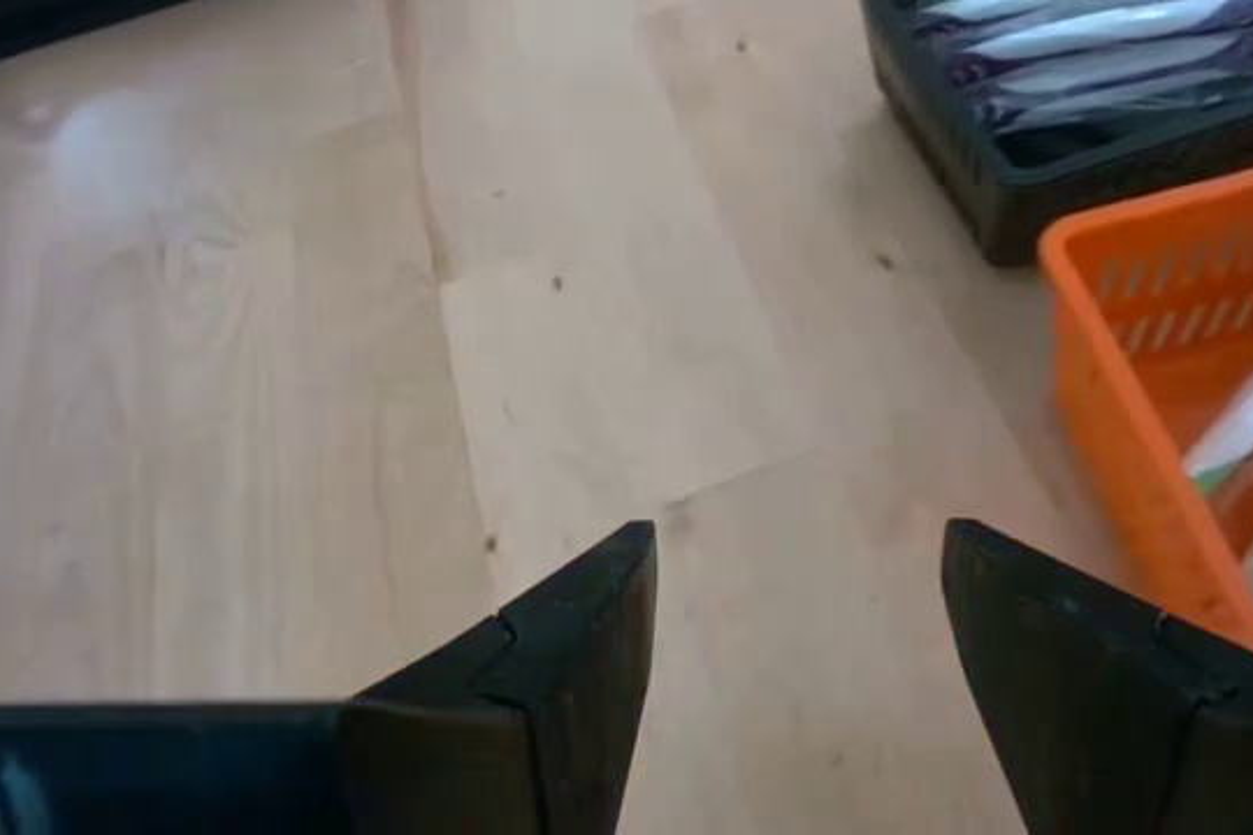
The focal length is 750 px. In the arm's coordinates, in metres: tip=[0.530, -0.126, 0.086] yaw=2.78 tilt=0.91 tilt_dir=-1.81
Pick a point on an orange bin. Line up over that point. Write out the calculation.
Orange bin: pixel (1233, 441)
Going straight down, the gripper lands at: (820, 668)
Gap right in the image: about 0.087 m
Gap up in the image: about 0.035 m
Image right, in the arm's axes = (cos(yaw), sin(yaw)) = (cos(2.78), sin(2.78)) = (-0.935, 0.354)
Image up, in the arm's axes = (-sin(yaw), cos(yaw)) = (-0.354, -0.935)
Move = gap right * image right + gap up * image up = 0.087 * (-0.935, 0.354) + 0.035 * (-0.354, -0.935) = (-0.094, -0.002) m
New position = tip + move = (0.530, -0.126) + (-0.094, -0.002) = (0.436, -0.128) m
Distance to move = sqrt((-0.094)^2 + (-0.002)^2) = 0.094 m
Lined up already (within 0.02 m)? 0.094 >= 0.02, so no
